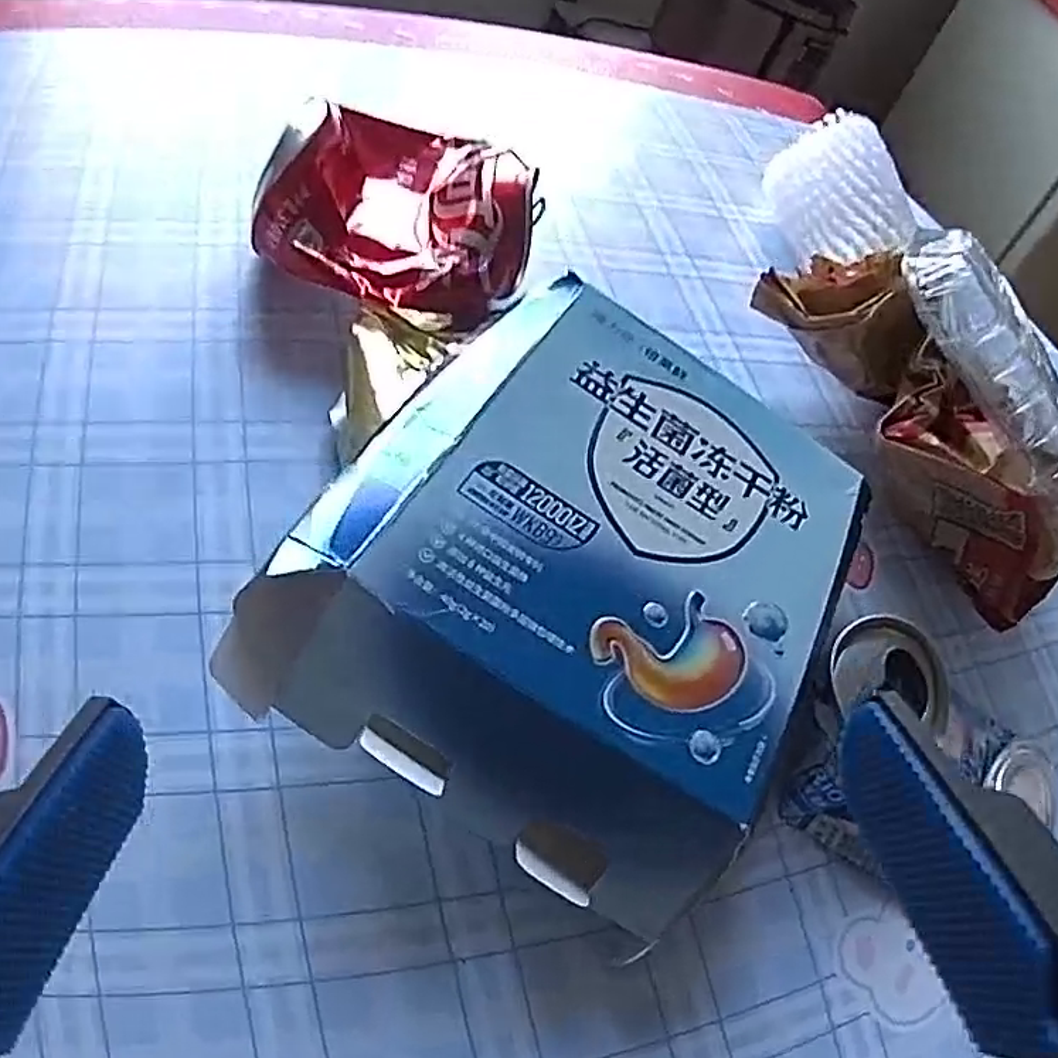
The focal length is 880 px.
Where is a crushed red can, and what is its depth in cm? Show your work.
Pixel: (398, 217)
Edge pixels: (262, 180), (529, 256)
Span in pixels = √((529 − 262)² + (256 − 180)²) = 278 px
Actual span ≈ 9.6 cm
Distance = focal length × actual span / span in pixels = 880 × 9.6 / 278 = 30.4 cm
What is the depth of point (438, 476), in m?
0.218
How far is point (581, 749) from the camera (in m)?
0.189
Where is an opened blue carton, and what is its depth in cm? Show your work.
Pixel: (582, 578)
Edge pixels: (355, 456), (787, 744)
Span in pixels = √((787 − 355)² + (744 − 456)²) = 519 px
Actual span ≈ 13.0 cm
Distance = focal length × actual span / span in pixels = 880 × 13.0 / 519 = 22.0 cm
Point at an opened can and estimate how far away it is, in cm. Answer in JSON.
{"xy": [887, 663], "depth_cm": 24.5}
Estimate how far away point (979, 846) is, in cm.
7.6
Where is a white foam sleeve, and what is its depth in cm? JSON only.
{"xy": [837, 196], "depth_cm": 38.4}
